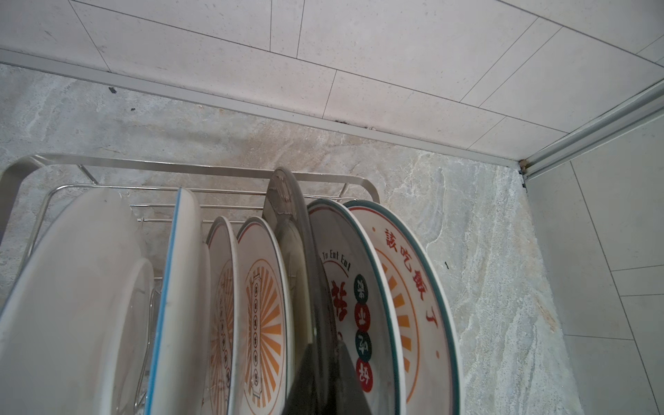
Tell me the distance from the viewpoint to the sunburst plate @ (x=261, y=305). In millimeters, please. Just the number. 148
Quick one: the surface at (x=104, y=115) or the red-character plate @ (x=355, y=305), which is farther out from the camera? surface at (x=104, y=115)
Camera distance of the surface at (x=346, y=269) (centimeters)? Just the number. 16.6
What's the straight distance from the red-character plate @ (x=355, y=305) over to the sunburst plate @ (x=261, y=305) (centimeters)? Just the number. 6.3
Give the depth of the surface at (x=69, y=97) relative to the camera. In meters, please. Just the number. 0.312
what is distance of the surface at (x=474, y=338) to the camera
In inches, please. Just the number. 13.4
